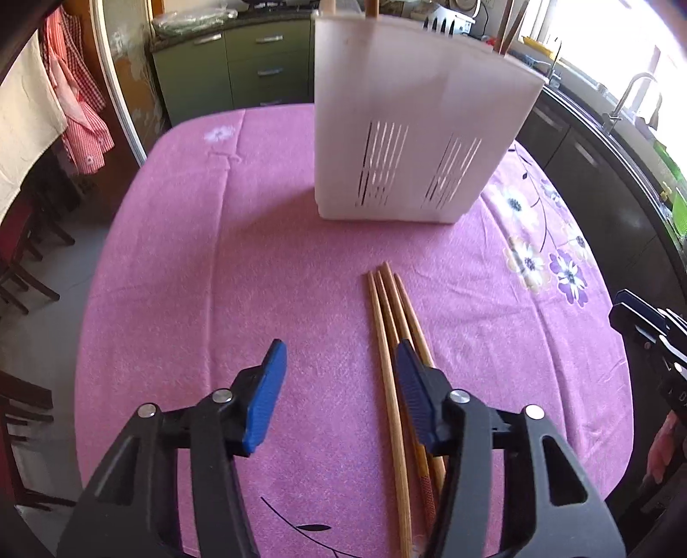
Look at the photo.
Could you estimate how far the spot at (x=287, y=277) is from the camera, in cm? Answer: 18.8 cm
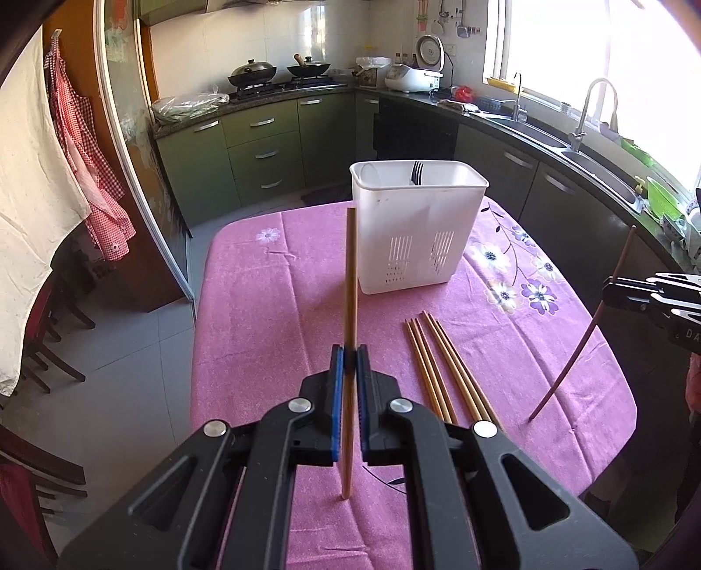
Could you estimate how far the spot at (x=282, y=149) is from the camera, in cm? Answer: 152.3 cm
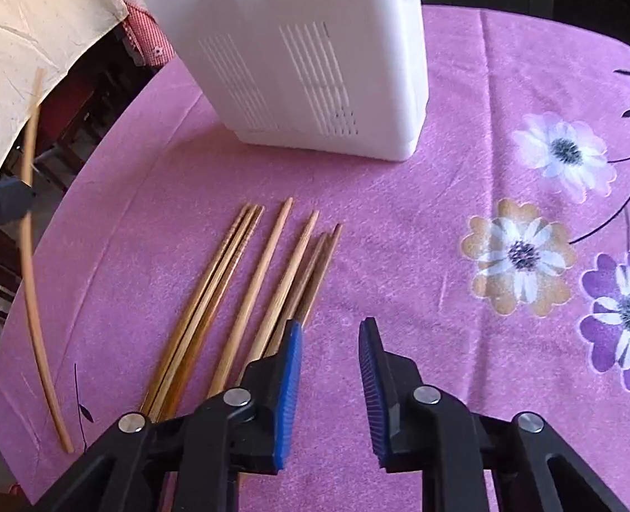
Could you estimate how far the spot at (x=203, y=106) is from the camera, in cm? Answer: 29.2 cm
